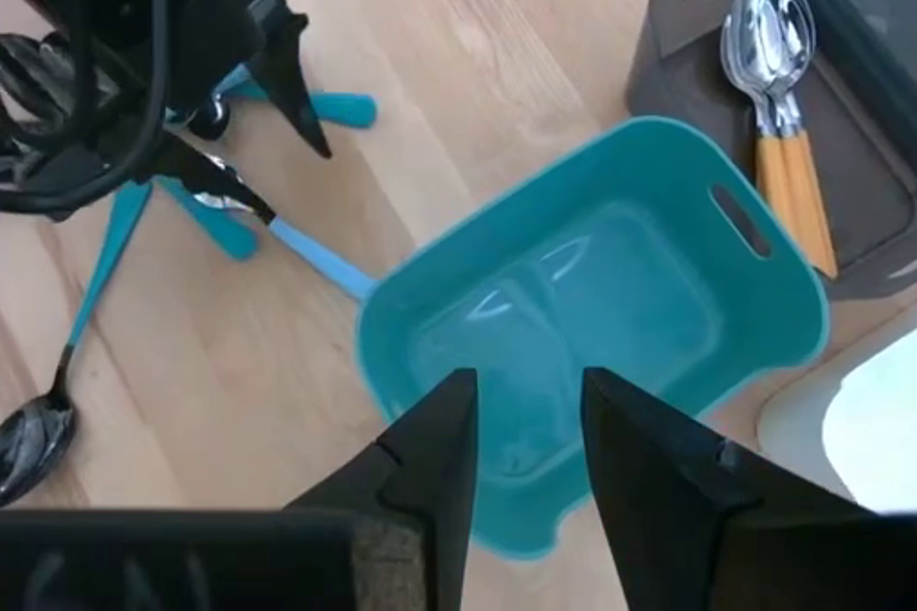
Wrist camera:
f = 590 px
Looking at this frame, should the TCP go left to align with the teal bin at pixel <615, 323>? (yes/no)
No

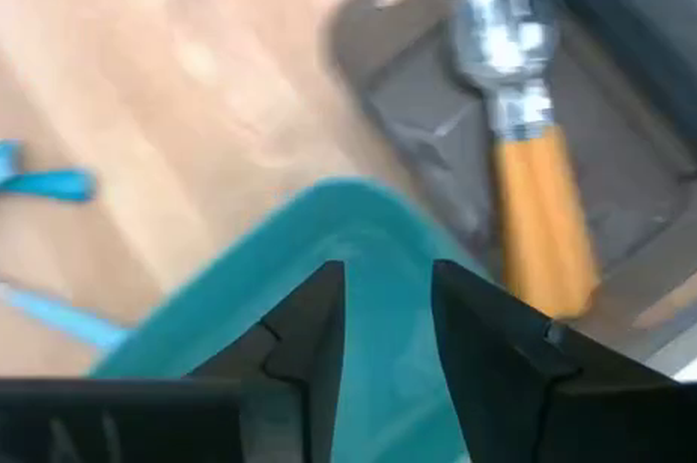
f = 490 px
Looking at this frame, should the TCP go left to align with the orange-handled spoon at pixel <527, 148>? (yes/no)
No

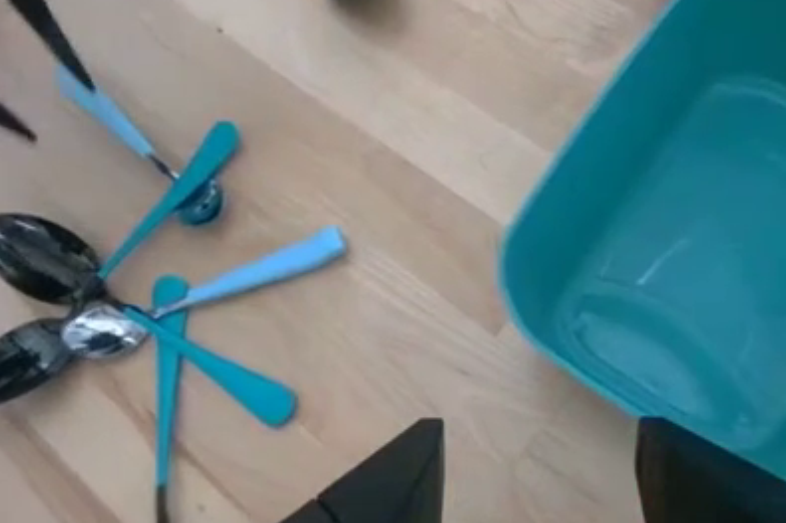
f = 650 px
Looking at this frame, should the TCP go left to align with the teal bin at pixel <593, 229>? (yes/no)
No

